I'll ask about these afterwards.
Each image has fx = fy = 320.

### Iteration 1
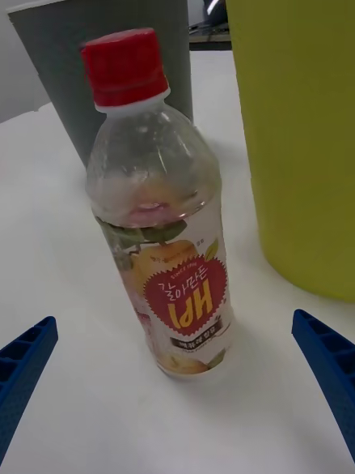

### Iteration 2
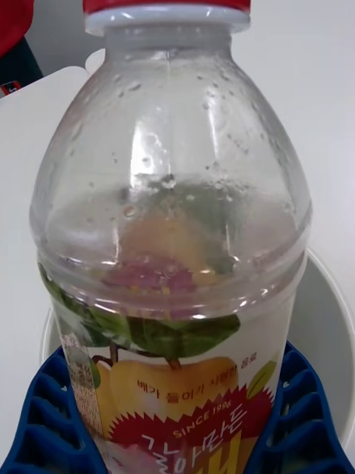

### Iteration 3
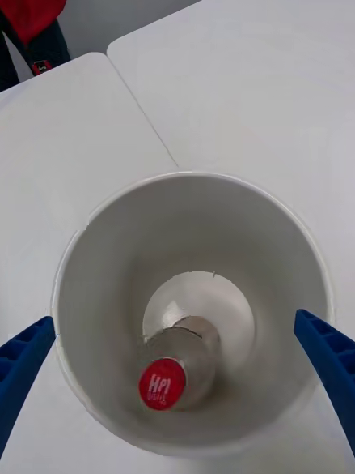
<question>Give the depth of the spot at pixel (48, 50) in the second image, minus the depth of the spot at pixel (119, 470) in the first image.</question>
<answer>96cm</answer>
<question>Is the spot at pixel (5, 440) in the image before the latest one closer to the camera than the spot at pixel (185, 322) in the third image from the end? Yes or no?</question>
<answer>no</answer>
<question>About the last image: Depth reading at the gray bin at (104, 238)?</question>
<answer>about 28cm</answer>
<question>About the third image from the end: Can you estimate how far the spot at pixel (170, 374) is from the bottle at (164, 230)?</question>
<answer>about 13cm</answer>
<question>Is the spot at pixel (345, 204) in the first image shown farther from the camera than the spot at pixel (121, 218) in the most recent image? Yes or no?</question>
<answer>no</answer>
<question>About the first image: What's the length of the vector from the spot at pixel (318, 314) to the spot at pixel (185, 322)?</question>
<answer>about 14cm</answer>
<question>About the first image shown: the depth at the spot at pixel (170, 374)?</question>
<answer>about 23cm</answer>
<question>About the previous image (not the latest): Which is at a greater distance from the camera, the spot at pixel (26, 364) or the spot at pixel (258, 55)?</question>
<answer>the spot at pixel (258, 55)</answer>
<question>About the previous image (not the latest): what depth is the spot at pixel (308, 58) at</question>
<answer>about 60cm</answer>
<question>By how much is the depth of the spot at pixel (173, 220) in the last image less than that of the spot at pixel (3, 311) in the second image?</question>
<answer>14cm</answer>
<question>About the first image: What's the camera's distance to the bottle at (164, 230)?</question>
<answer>about 14cm</answer>
